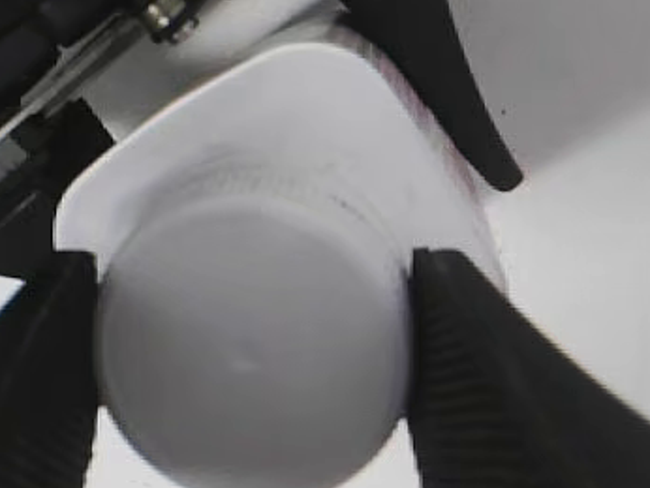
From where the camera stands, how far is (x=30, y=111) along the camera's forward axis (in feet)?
0.560

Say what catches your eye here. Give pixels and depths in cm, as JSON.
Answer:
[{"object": "round cap", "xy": [247, 351], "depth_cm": 10.5}]

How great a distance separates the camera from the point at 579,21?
20.7 centimetres

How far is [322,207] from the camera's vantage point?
10.4 cm

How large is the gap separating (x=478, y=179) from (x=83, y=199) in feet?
0.370

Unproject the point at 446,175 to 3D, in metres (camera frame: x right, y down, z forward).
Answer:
(0.017, -0.010, 0.132)

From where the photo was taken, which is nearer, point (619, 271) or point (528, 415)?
point (528, 415)

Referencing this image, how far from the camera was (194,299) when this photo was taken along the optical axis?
10.4cm

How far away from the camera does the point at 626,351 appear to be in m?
0.231

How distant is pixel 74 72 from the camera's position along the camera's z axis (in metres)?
0.170

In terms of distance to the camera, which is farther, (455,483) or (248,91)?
(248,91)

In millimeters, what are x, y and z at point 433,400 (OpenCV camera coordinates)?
(12, 18, 111)

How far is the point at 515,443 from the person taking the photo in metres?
0.083

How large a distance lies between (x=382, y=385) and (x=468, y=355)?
14 millimetres

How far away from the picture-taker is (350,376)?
0.349 feet

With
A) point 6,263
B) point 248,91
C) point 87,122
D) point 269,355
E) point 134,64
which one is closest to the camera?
point 269,355

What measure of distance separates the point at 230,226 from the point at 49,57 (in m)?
0.063

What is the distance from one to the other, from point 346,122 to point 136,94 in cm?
10.8
